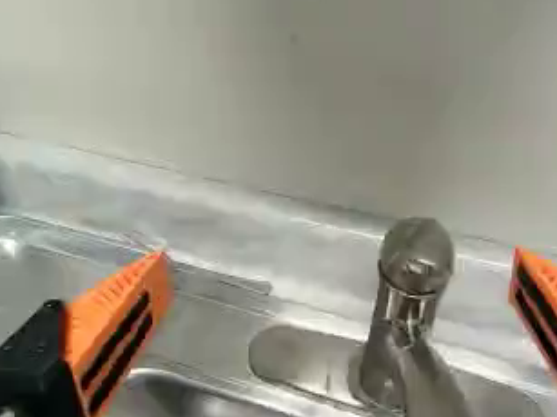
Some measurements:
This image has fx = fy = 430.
[INFO] farther from viewpoint the spot at pixel <376, 345> vs the spot at pixel <55, 4>: spot at pixel <55, 4>
[INFO] farther from viewpoint the spot at pixel <447, 96> vs the spot at pixel <539, 300>: spot at pixel <447, 96>
[INFO] farther from viewpoint the spot at pixel <222, 280> vs the spot at pixel <305, 164>: spot at pixel <222, 280>
[INFO] camera depth of the spot at pixel <263, 414> (centimeters): 40.0
[INFO] 3D distance between the spot at pixel <263, 414> and the spot at pixel <305, 164> (centimeters): 22.1
[INFO] distance the spot at pixel <222, 280> to the spot at pixel <55, 4> (centimeters): 30.4
